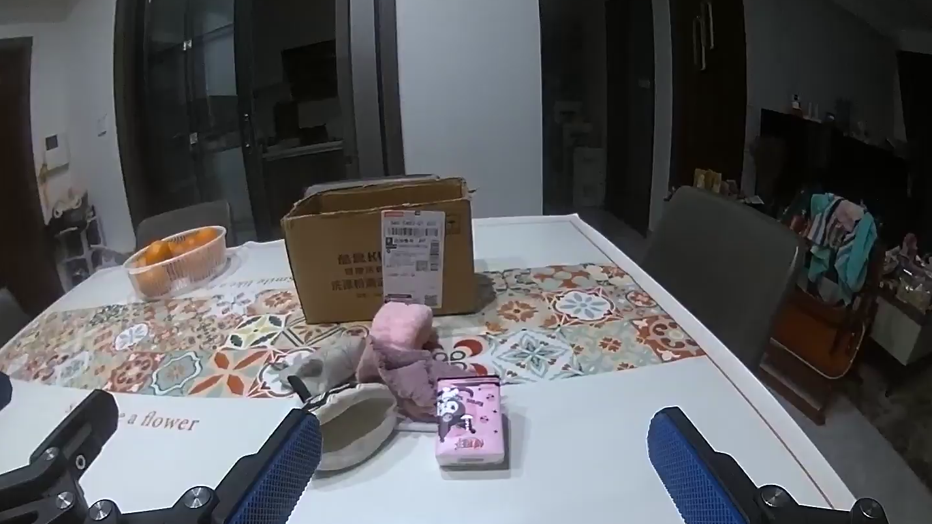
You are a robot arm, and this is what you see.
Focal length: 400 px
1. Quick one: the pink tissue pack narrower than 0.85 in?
no
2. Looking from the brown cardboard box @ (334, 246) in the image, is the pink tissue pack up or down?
down
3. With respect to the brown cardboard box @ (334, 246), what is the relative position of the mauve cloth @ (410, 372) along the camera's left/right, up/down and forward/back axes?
right: 4.5 in, down: 4.9 in and back: 4.5 in
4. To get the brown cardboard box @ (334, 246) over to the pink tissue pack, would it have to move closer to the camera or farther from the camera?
closer
